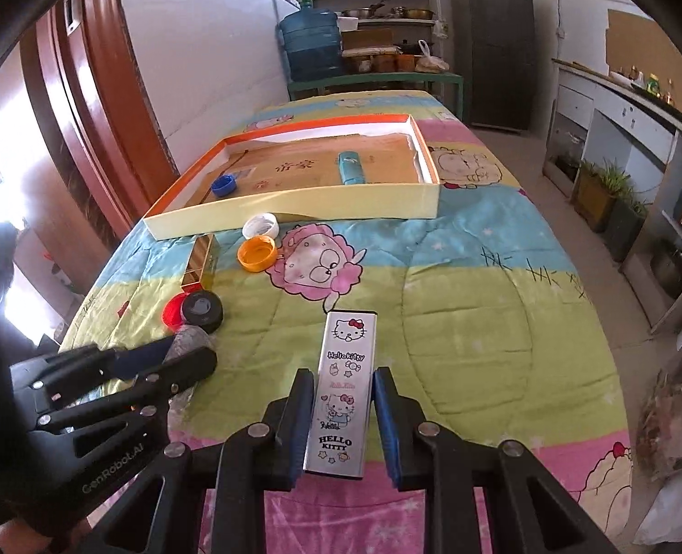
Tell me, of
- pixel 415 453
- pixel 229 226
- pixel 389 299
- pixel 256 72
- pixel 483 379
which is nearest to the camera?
pixel 415 453

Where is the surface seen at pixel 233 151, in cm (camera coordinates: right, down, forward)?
(-17.9, -21.5, 41.5)

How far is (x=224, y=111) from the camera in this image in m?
0.565

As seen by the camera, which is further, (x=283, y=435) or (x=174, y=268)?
(x=174, y=268)

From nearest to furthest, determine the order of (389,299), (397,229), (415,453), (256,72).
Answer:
(415,453) < (389,299) < (397,229) < (256,72)

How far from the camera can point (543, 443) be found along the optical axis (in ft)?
0.314

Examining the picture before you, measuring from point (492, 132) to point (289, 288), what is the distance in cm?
237.8

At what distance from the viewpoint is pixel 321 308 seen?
0.573 feet

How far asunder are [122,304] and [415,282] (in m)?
0.263

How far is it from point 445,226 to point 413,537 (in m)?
0.215

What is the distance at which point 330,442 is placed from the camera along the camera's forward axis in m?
0.098

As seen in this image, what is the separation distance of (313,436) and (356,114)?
560mm

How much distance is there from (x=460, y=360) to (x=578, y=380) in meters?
0.081

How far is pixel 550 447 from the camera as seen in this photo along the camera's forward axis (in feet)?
0.305

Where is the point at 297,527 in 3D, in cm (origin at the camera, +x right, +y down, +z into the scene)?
(-2.1, 11.3, 8.9)

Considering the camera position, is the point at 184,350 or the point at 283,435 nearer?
the point at 283,435

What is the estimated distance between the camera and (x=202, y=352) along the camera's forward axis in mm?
144

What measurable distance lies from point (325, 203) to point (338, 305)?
0.094 m

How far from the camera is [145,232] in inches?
11.43

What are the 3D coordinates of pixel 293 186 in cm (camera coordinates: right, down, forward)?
(-5.2, -9.9, 29.0)

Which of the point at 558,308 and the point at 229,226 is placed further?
the point at 229,226

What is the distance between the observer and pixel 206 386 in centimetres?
14.6

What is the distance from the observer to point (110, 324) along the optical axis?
194 millimetres
